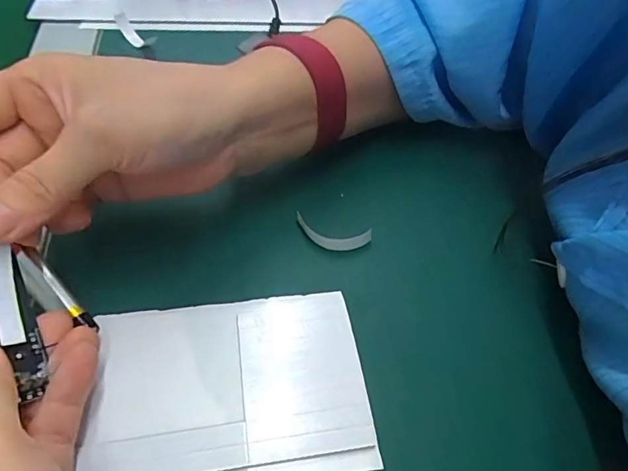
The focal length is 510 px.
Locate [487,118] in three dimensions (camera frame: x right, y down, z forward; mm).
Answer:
(102, -69, 295)

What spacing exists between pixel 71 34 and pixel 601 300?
0.375 m

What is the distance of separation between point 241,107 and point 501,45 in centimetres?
14.4

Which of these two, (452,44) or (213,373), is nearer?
(213,373)

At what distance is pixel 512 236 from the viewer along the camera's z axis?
24.4cm

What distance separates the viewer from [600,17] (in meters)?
0.208

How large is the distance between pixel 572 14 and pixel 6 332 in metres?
0.257

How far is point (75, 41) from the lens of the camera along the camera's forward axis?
1.224 ft

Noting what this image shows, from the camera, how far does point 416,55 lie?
26.8cm

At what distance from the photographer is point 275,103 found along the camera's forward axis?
0.748 feet

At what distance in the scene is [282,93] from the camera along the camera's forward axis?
0.229 m

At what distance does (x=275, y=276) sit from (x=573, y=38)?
173 millimetres

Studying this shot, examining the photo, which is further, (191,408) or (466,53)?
(466,53)

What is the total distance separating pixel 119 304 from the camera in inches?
8.96

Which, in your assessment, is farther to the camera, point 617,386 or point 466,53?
point 466,53

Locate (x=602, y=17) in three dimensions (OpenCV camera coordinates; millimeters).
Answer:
(120, -91, 208)

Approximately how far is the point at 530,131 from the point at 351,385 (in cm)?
17.5

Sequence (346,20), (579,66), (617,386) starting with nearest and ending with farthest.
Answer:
(617,386) < (579,66) < (346,20)

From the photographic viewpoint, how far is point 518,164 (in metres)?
0.286

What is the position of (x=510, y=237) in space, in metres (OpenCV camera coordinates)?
(0.096, 0.001, 0.245)

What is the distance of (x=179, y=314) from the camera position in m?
0.229

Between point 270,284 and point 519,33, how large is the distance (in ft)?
0.598

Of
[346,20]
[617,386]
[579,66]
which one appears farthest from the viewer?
[346,20]
